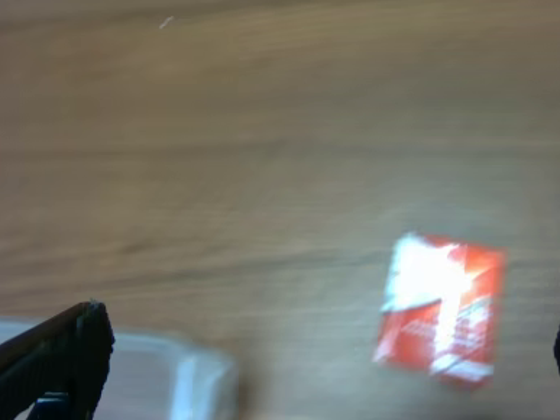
Distance from the claw tips to the red box at column 436, row 341 is estimated at 0.239 m.
